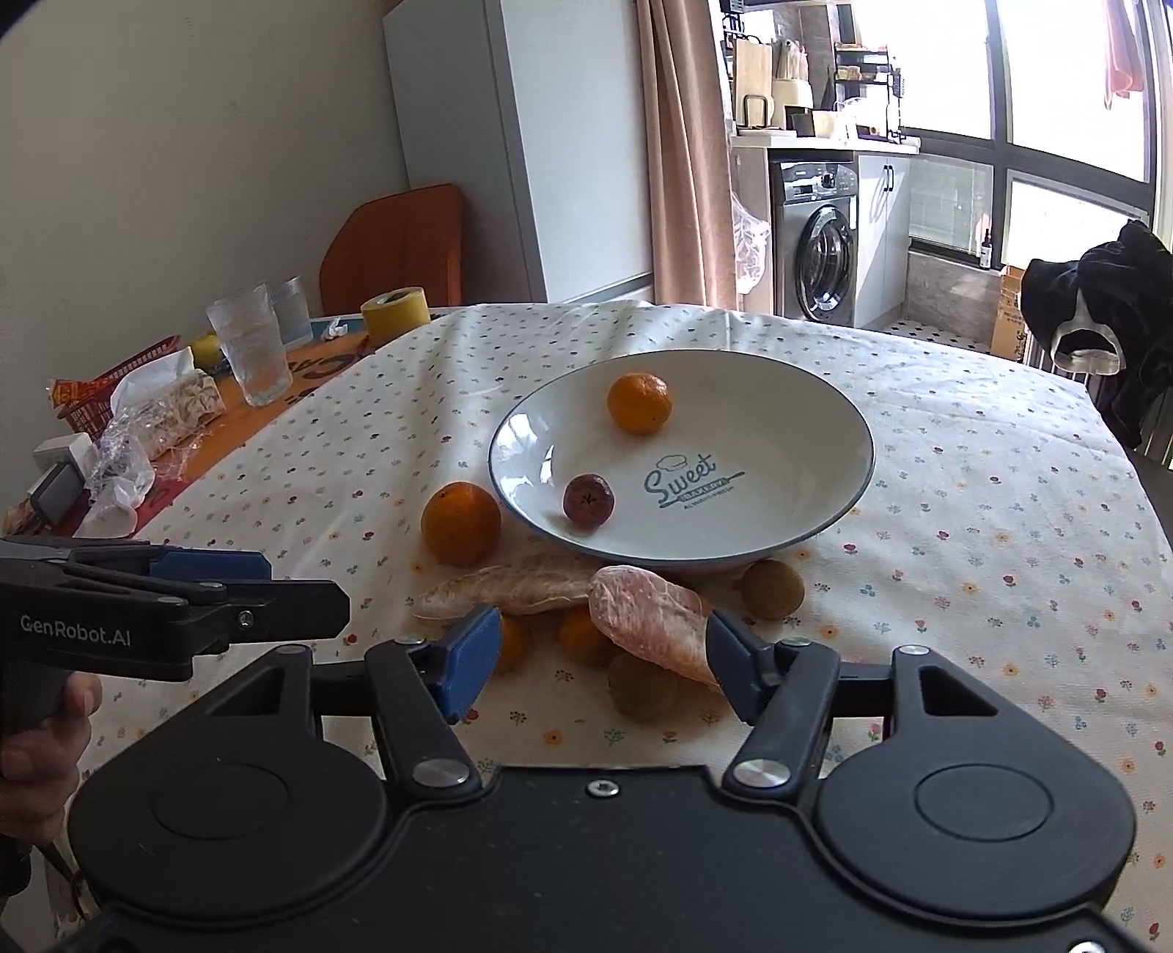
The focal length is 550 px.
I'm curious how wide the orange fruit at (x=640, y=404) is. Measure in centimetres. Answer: The orange fruit at (x=640, y=404) is roughly 4.1 cm across.
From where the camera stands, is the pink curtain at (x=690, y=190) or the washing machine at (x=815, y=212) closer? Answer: The nearer to the camera, of the pink curtain at (x=690, y=190) and the washing machine at (x=815, y=212), is the pink curtain.
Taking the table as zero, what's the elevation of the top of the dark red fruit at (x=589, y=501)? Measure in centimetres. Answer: The top of the dark red fruit at (x=589, y=501) is 2.8 cm above the table.
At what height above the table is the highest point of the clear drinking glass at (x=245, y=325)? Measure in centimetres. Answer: Measured up from the table, the highest point of the clear drinking glass at (x=245, y=325) is at 11.1 cm.
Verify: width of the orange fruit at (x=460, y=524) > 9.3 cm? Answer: No.
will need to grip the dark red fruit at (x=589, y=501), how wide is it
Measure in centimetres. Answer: Measured across, the dark red fruit at (x=589, y=501) comes to 2.6 cm.
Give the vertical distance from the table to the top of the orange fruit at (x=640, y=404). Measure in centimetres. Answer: The top of the orange fruit at (x=640, y=404) is 4.1 cm above the table.
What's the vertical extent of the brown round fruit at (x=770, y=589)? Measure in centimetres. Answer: In this pose, the height of the brown round fruit at (x=770, y=589) is 2.0 cm.
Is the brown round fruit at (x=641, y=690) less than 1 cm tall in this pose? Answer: No.
